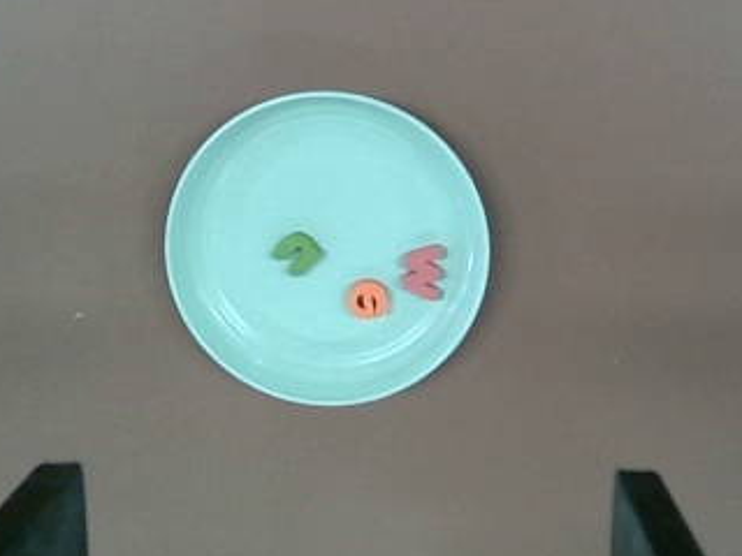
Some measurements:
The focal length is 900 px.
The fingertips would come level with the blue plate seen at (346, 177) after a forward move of 39.9 cm.
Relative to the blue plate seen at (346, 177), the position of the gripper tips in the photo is lower.
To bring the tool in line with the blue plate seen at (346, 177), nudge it left.
